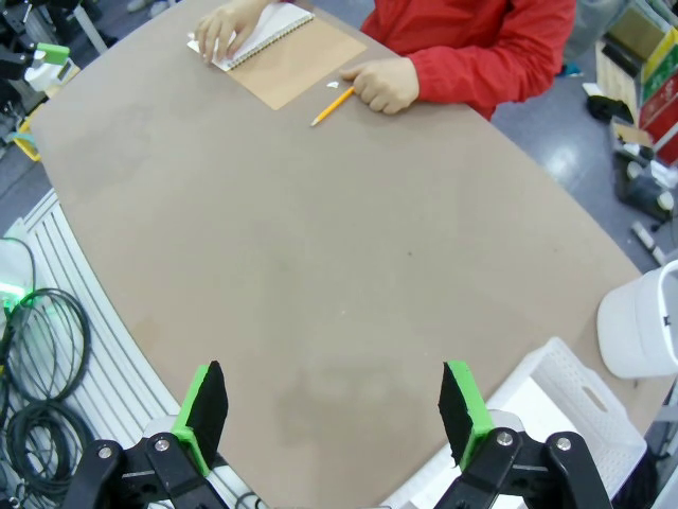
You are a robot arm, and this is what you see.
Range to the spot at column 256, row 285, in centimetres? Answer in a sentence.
The spot at column 256, row 285 is at a depth of 47.4 cm.
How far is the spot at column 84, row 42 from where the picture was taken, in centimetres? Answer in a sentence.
The z-distance from the camera to the spot at column 84, row 42 is 188.6 cm.
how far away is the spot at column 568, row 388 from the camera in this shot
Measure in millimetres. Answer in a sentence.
The camera sees the spot at column 568, row 388 at a depth of 392 mm.
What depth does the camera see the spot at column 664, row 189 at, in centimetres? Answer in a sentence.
Looking through the camera, the spot at column 664, row 189 is about 132.3 cm away.
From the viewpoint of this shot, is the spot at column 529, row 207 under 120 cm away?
yep
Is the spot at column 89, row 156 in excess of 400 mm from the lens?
yep
